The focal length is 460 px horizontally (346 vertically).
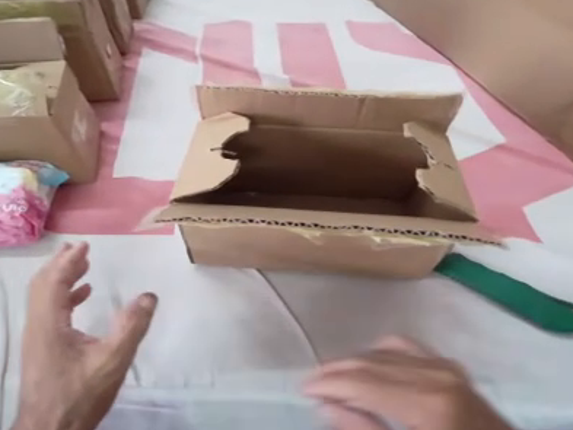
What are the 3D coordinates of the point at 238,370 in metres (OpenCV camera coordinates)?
(-0.040, 0.157, 0.407)

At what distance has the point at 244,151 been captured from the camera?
0.433 meters

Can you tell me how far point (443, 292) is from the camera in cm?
44.6

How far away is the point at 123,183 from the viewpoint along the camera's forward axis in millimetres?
511

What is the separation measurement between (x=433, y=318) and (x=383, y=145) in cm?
19.9

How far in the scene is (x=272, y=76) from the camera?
2.026 feet

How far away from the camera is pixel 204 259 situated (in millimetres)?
424

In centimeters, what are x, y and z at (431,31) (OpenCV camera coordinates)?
(22.1, -36.5, 64.9)

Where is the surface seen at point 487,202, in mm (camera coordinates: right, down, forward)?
(211, -22, 508)

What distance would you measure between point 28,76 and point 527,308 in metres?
0.506

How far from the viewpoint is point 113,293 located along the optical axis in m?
0.442

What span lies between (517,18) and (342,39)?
28.5 cm

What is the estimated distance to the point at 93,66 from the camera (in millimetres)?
517

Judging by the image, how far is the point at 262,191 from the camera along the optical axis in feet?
1.605

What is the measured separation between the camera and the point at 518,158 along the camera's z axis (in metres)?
0.539
